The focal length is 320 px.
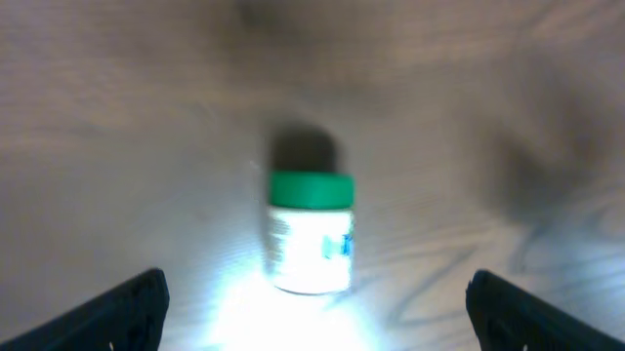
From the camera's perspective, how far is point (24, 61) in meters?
0.242

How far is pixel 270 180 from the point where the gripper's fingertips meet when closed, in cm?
18.6

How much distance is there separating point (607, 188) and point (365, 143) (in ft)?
0.884

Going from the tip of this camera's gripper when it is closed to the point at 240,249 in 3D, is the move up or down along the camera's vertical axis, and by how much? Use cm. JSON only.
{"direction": "down", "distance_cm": 2.9}

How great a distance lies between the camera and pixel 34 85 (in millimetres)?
243

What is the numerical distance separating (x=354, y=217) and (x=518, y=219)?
0.169 metres

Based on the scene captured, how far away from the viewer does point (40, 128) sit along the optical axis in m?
0.245

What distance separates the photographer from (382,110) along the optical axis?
0.944 ft

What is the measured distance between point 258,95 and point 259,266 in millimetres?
148

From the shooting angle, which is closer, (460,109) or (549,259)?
(460,109)

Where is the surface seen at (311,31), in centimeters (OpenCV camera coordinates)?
(-0.4, -12.6, 27.5)

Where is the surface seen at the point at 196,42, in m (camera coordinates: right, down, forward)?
(-0.098, -0.111, 0.261)

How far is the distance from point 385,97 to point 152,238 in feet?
0.771

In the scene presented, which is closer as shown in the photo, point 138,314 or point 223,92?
point 138,314

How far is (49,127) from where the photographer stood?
0.808 ft

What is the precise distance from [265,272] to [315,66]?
18.5 centimetres

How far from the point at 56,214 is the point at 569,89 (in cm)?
48.4

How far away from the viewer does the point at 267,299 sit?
278 mm

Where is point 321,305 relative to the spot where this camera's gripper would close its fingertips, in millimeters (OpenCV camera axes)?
(7, 84, 191)

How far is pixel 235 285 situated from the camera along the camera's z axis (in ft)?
0.897

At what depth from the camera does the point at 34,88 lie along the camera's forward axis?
0.244 metres

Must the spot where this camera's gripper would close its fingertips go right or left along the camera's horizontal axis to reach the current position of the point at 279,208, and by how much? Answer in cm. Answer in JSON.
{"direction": "left", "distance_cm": 2.5}

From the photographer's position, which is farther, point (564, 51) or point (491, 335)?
point (564, 51)

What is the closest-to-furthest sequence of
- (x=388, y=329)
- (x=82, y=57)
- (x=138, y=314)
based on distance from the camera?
(x=138, y=314), (x=82, y=57), (x=388, y=329)

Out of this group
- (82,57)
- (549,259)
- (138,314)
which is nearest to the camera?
(138,314)

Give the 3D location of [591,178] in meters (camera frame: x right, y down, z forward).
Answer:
(0.287, 0.003, 0.327)

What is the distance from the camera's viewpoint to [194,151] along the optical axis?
26.4cm
